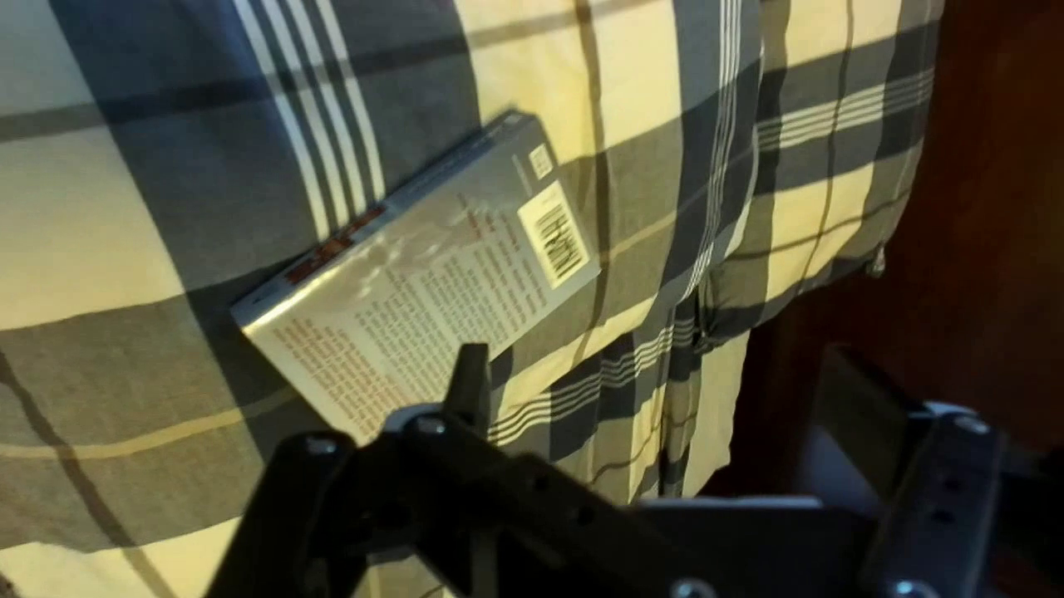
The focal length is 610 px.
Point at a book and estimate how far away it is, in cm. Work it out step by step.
Position in the image: (416, 283)
Edges: (290, 383), (564, 189)
Size in the image = sqrt((564 - 290)^2 + (383 - 189)^2) = 336 px
Physical size: about 18.2 cm
Distance = focal length * physical size / size in the image = 610 * 18.2 / 336 = 33.0 cm
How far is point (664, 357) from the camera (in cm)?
83.0
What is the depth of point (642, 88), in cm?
37.1
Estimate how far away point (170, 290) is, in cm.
25.9
